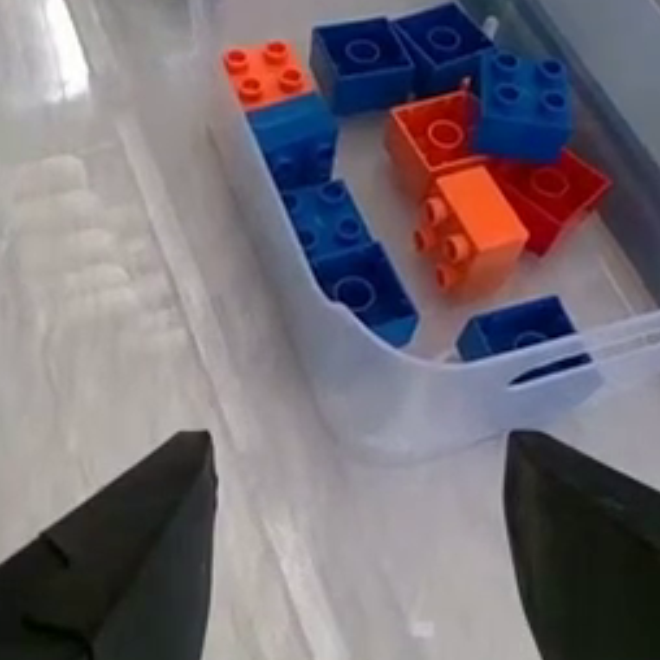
Hauling the blue square block at (359, 58) over to the red block at (557, 190), which side of the blue square block at (359, 58) is the leading side, right or left?

Right.

Suppose the image is mirrored so that its left and right trade places. Is the red block at (557, 190) then on the right or left side?

Left.

A scan reads the image's pixels row by row starting from the top. Which does it reach first, the red block at (557, 190) or the blue square block at (359, 58)?

The blue square block.

